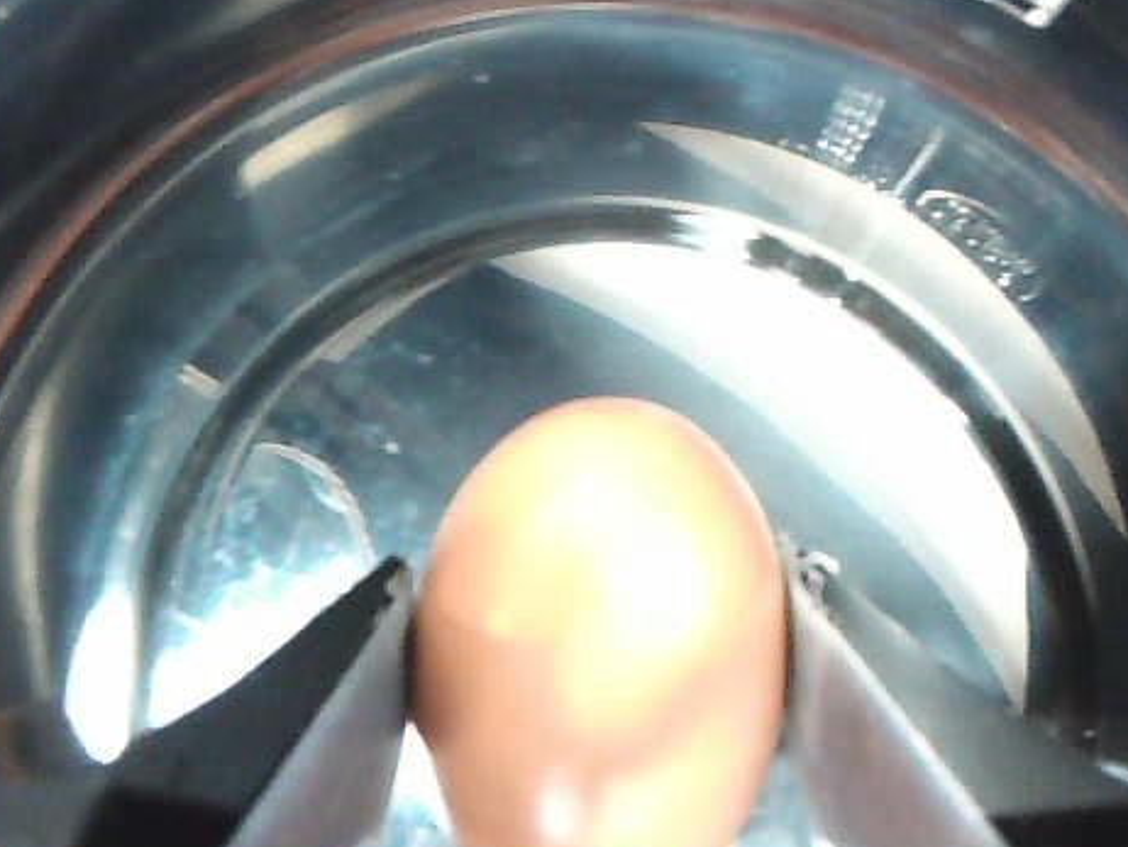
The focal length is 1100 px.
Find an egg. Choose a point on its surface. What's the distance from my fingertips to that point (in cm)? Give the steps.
Where the fingertips would meet: pixel (611, 584), depth ≈ 13.4 cm
Egg: pixel (601, 662), depth ≈ 10.4 cm
Forward = object depth − fingertip depth = 10.4 − 13.4 = -3.0 cm
Right of the fingertips ≈ -0.1 cm
Down from the fingertips ≈ 0.2 cm
Straight-line distance = √(forward² + right² + down²) = √((-3.0)² + (-0.1)² + 0.2²) = 3.0 cm
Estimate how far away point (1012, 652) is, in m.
0.168
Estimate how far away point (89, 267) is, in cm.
13.5
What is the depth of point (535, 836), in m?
0.105
